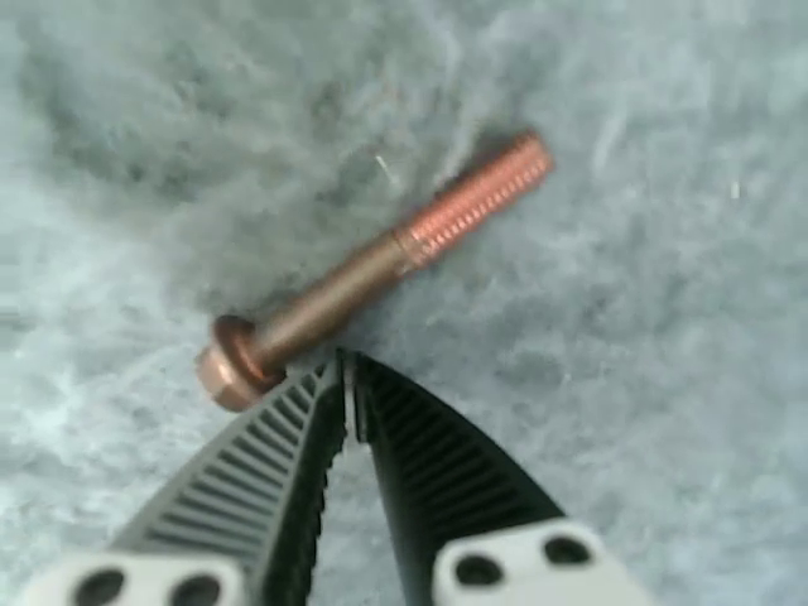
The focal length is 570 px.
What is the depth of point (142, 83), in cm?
9.1
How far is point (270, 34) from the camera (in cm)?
8.7
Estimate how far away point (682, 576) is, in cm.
14.8
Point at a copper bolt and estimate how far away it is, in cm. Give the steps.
Position in the image: (385, 261)
Edges: (205, 384), (532, 133)
Apparent span = √((532 − 205)² + (384 − 133)²) = 412 px
Real span ≈ 7.4 cm
Distance from the camera = focal length × real span ÷ apparent span = 570 × 7.4 ÷ 412 = 10.2 cm
